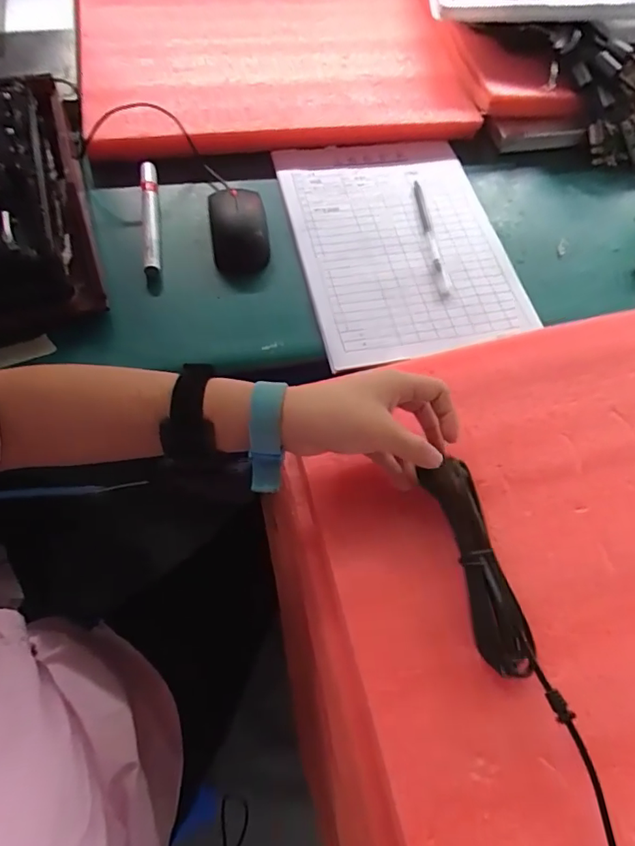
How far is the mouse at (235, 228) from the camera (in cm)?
51.0
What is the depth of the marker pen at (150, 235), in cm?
50.9
